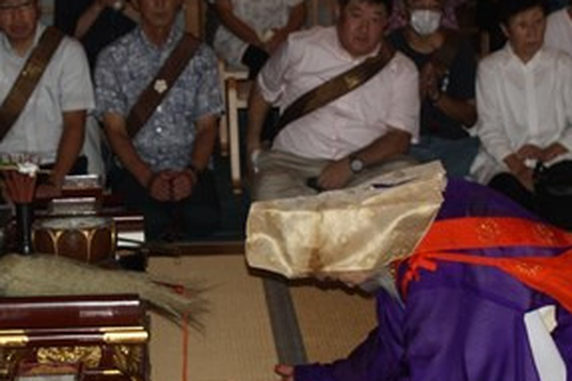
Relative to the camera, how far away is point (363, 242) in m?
3.83

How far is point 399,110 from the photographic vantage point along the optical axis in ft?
20.7

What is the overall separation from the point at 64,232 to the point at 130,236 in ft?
1.31

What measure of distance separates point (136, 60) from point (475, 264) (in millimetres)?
2708

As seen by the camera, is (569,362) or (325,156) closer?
(569,362)

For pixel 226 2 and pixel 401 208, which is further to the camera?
pixel 226 2

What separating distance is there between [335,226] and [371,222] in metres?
0.08

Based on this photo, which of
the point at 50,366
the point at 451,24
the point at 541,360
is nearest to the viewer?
the point at 50,366

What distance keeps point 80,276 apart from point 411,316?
0.76m

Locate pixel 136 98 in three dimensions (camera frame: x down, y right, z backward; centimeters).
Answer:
(-31, -51, -640)

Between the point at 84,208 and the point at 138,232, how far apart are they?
0.15m

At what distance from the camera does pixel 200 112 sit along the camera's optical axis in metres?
6.44

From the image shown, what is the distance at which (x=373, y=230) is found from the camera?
3.84m

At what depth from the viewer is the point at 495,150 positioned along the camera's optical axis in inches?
256

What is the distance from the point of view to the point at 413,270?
3.89 m

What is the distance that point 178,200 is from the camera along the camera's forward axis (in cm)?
634

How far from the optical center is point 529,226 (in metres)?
4.06

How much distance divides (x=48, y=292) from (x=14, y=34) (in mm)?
2169

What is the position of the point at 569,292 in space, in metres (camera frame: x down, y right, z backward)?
(0.21, 0.59, -3.98)

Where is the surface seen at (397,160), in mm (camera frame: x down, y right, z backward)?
(-98, 367, -6237)

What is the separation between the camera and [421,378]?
388 centimetres

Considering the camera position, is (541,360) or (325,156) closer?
(541,360)

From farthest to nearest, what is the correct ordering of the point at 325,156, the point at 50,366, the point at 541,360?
the point at 325,156 → the point at 541,360 → the point at 50,366
